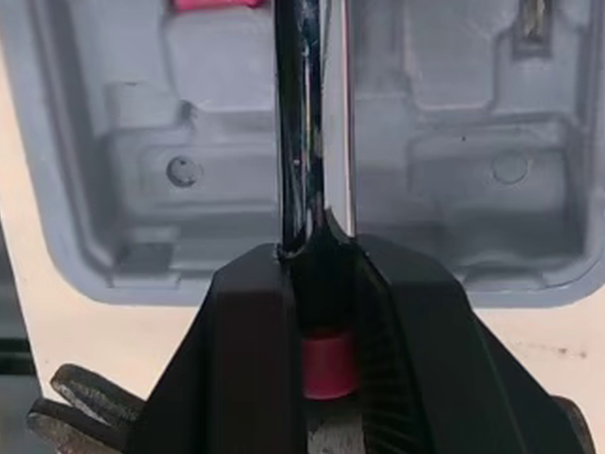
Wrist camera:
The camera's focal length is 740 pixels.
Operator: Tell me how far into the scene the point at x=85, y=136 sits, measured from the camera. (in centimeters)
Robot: Its depth is about 15.7 centimeters.
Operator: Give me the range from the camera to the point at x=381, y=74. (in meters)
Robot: That's 0.144 meters.
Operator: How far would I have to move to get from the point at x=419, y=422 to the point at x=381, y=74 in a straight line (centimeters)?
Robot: ~9.3 centimeters
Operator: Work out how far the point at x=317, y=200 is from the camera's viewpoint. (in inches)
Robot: Roughly 3.6 inches.
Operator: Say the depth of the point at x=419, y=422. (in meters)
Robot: I'd say 0.063 meters.
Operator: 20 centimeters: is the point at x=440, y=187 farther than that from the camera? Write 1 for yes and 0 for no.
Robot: 0
